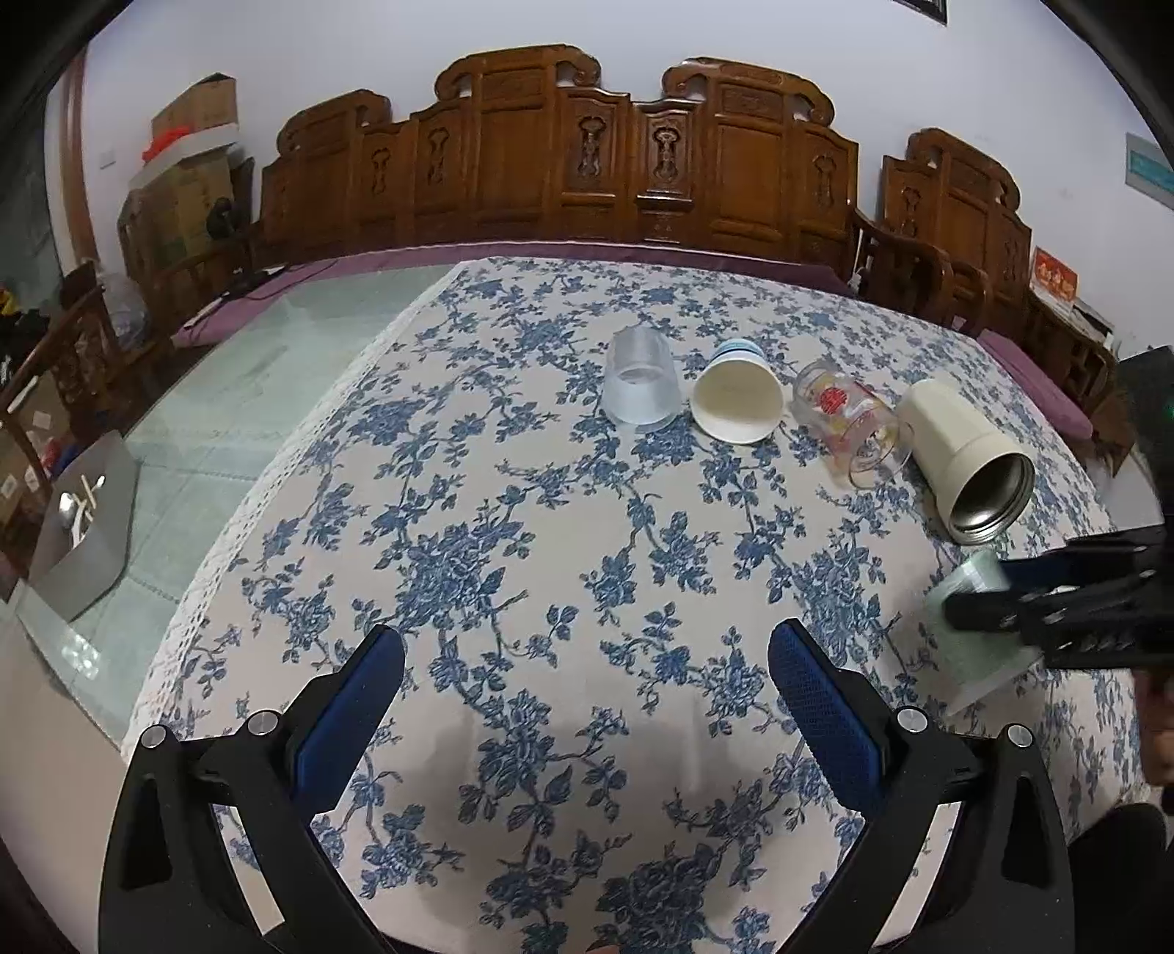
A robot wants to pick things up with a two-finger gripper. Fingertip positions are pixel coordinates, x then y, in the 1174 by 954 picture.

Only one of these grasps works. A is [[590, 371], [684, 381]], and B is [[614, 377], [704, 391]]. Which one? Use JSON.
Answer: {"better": "A", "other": "finger_hits_object"}

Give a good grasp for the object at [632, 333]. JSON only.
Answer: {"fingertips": [[592, 374], [681, 383]]}

